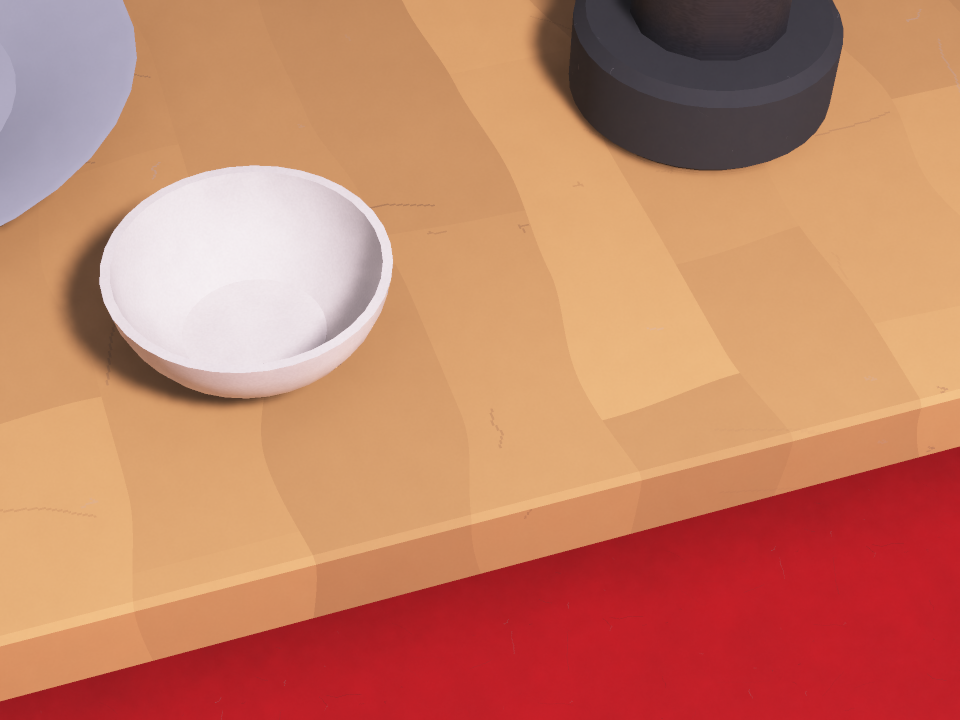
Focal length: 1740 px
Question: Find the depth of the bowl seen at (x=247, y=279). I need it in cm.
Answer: Approx. 55.2 cm

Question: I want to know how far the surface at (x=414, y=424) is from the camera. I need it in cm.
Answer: Approx. 51.9 cm

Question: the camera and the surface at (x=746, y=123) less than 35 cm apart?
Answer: No

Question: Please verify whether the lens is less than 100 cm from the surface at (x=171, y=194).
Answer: Yes

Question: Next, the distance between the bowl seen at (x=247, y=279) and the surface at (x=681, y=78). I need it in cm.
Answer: Approx. 15.7 cm

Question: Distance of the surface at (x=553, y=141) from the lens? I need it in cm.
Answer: Approx. 60.5 cm

